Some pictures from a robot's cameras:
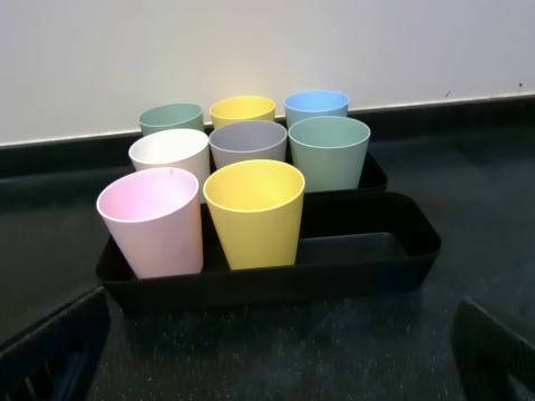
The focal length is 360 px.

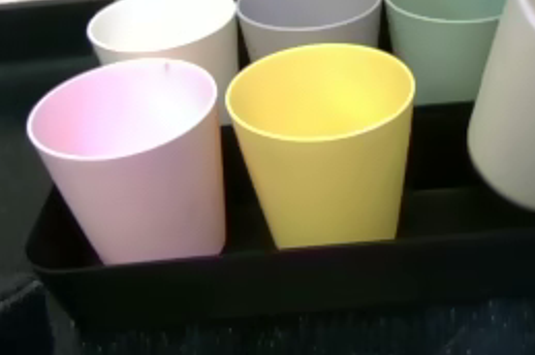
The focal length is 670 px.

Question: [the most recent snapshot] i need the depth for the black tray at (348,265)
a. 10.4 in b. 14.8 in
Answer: a. 10.4 in

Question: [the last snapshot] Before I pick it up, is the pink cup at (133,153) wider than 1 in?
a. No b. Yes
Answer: b. Yes

